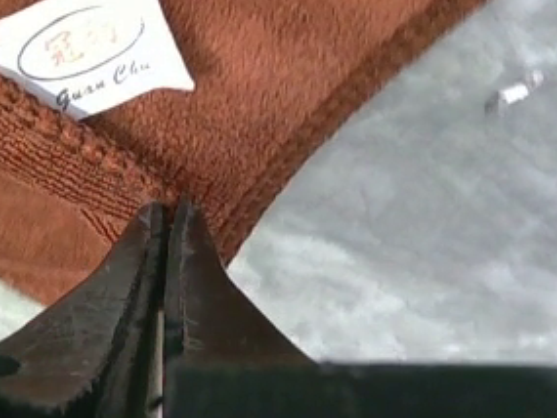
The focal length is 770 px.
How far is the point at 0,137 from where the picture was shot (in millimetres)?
150

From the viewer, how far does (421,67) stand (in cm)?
14.8

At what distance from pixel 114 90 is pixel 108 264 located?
1.89 inches

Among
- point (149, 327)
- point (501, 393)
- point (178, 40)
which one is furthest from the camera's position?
point (178, 40)

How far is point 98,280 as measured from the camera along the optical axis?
104mm

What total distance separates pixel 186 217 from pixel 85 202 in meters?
0.035

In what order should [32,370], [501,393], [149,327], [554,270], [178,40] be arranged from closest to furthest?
[501,393] → [32,370] → [149,327] → [178,40] → [554,270]

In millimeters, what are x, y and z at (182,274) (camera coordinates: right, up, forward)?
(-13, -9, 107)

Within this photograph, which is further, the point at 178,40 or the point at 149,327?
the point at 178,40

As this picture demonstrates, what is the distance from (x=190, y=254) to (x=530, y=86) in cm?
7.7

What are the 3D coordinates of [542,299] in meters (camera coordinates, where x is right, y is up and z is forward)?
(0.061, -0.021, 0.190)

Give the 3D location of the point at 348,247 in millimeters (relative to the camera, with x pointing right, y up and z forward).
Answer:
(16, -8, 182)

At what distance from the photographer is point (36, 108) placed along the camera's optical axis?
0.480 feet

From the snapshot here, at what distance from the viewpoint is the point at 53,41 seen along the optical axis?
0.141 meters

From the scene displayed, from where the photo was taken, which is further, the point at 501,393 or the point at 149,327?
the point at 149,327

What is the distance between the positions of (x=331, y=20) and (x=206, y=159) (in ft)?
0.127

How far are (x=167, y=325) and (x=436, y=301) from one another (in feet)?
0.371

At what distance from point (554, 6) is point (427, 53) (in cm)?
2.3

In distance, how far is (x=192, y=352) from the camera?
8.1cm

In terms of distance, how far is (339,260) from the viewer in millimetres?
185

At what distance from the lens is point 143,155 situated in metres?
0.156

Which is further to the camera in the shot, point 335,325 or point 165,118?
point 335,325

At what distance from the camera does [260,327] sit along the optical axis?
0.297ft
